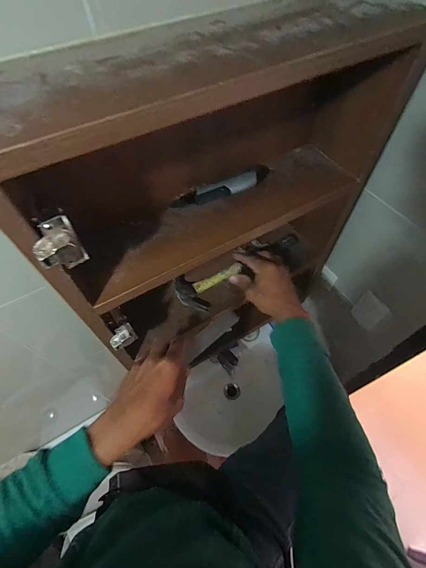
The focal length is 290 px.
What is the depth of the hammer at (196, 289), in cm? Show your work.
Edges: (175, 295), (253, 276)
Physical size across the line of sight ≈ 16.8 cm
Size in pixels = √((253 − 175)² + (295 − 276)²) = 80 px
Distance from the camera = focal length × physical size ÷ size in pixels = 290 × 16.8 ÷ 80 = 60.9 cm
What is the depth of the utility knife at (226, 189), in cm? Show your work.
Edges: (171, 205), (269, 173)
Physical size across the line of sight ≈ 16.2 cm
Size in pixels = √((269 − 171)² + (205 − 173)²) = 103 px
Distance from the camera = focal length × physical size ÷ size in pixels = 290 × 16.2 ÷ 103 = 45.6 cm
